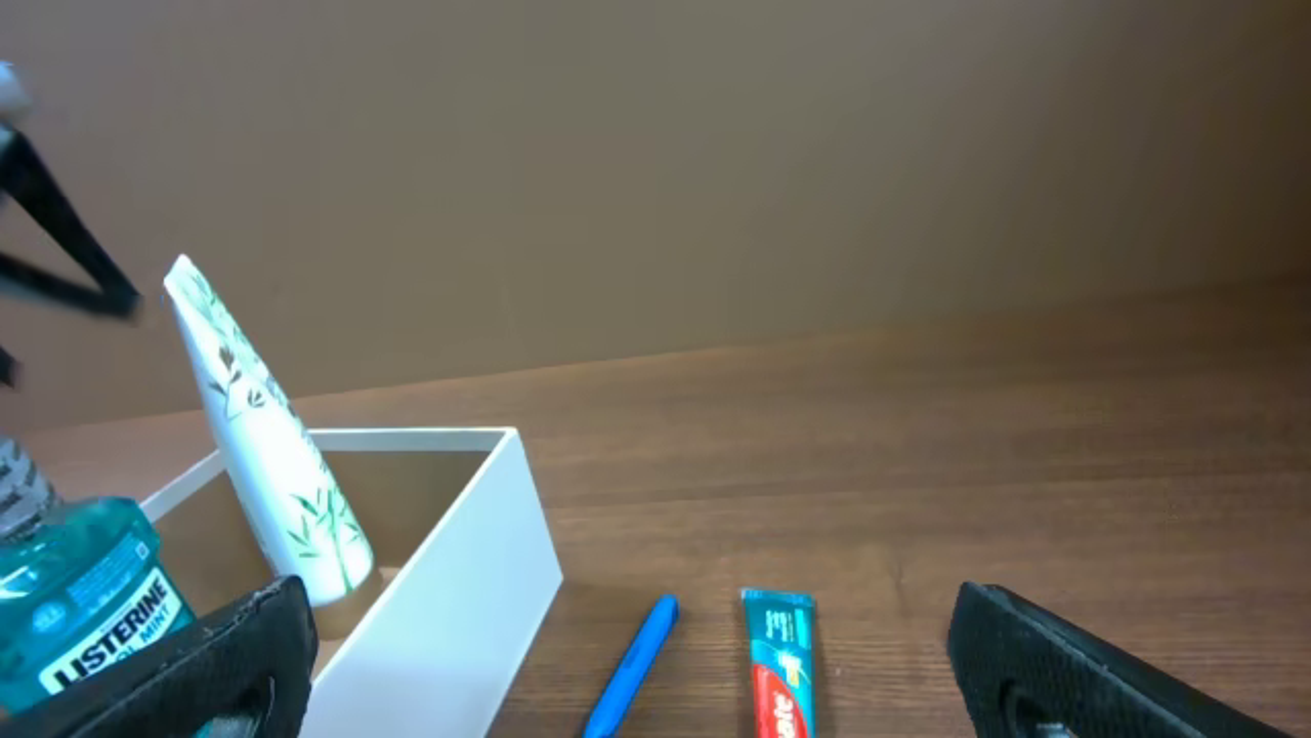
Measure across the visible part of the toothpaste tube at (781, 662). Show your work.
Real size ≈ 2.6 cm
Opposite edges: (751, 663), (811, 662)
Size in the image = √((811 − 751)² + (663 − 662)²) = 60 px
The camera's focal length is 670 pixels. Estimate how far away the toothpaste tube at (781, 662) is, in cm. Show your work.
Distance from the camera = focal length × real size / size in the image = 670 × 2.6 / 60 = 29.0 cm
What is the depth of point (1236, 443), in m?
0.381
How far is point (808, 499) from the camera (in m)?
0.405
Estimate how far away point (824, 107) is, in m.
0.520
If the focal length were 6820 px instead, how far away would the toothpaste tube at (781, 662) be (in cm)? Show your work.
Distance from the camera = focal length × real size / size in the image = 6820 × 2.6 / 60 = 295.5 cm
